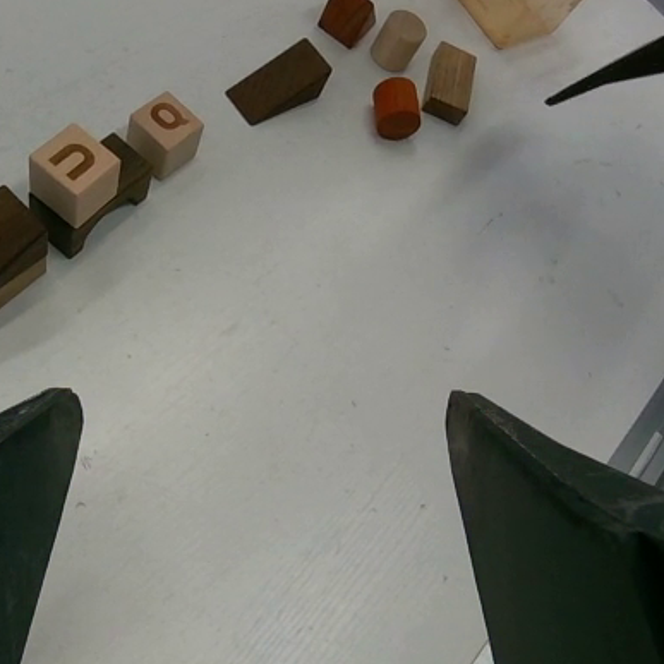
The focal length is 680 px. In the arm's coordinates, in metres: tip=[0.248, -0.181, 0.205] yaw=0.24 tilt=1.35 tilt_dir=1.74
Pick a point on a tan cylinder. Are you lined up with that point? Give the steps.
Tan cylinder: pixel (402, 36)
Where the gripper would land, going straight down: (150, 539)
Gap right in the image ≈ 0.135 m
Gap up in the image ≈ 0.332 m
Image right, in the arm's axes = (cos(yaw), sin(yaw)) = (cos(0.24), sin(0.24)) = (0.971, 0.238)
Image up, in the arm's axes = (-sin(yaw), cos(yaw)) = (-0.238, 0.971)
Move = gap right × image right + gap up × image up = 0.135 × (0.971, 0.238) + 0.332 × (-0.238, 0.971) = (0.052, 0.355) m
Target = tip + move = (0.248, -0.181) + (0.052, 0.355) = (0.300, 0.174) m
Length of the move = √(0.052² + 0.355²) = 0.359 m
Lined up (within 0.02 m)? 0.359 ≥ 0.02, so no
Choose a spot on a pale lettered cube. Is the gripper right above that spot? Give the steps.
Pale lettered cube: pixel (74, 170)
Where the gripper would land, going straight down: (150, 539)
Gap right in the image ≈ -0.057 m
Gap up in the image ≈ 0.151 m
Image right, in the arm's axes = (cos(yaw), sin(yaw)) = (cos(0.24), sin(0.24)) = (0.971, 0.238)
Image up, in the arm's axes = (-sin(yaw), cos(yaw)) = (-0.238, 0.971)
Move = gap right × image right + gap up × image up = -0.057 × (0.971, 0.238) + 0.151 × (-0.238, 0.971) = (-0.091, 0.133) m
Target = tip + move = (0.248, -0.181) + (-0.091, 0.133) = (0.157, -0.048) m
Length of the move = √((-0.091)² + 0.133²) = 0.161 m
Lined up (within 0.02 m)? 0.161 ≥ 0.02, so no
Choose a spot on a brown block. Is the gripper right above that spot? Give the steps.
Brown block: pixel (287, 83)
Where the gripper would land, going straight down: (150, 539)
Gap right in the image ≈ 0.058 m
Gap up in the image ≈ 0.279 m
Image right, in the arm's axes = (cos(yaw), sin(yaw)) = (cos(0.24), sin(0.24)) = (0.971, 0.238)
Image up, in the arm's axes = (-sin(yaw), cos(yaw)) = (-0.238, 0.971)
Move = gap right × image right + gap up × image up = 0.058 × (0.971, 0.238) + 0.279 × (-0.238, 0.971) = (-0.010, 0.285) m
Target = tip + move = (0.248, -0.181) + (-0.010, 0.285) = (0.238, 0.104) m
Length of the move = √((-0.010)² + 0.285²) = 0.285 m
Lined up (within 0.02 m)? 0.285 ≥ 0.02, so no
